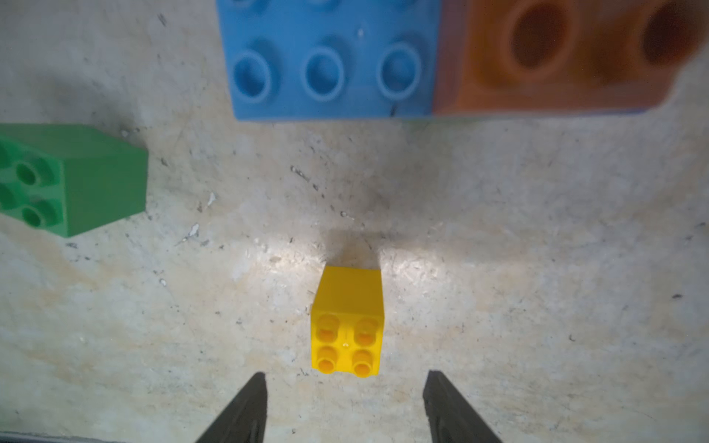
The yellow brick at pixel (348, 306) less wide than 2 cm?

No.

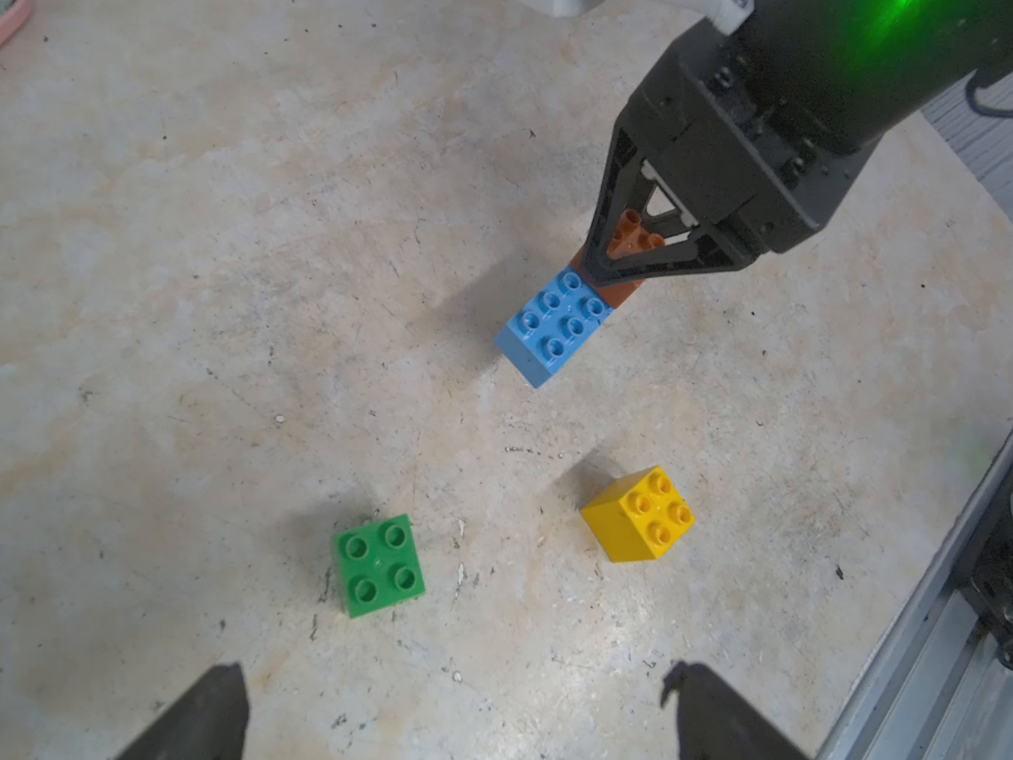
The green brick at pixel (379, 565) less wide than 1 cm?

No.

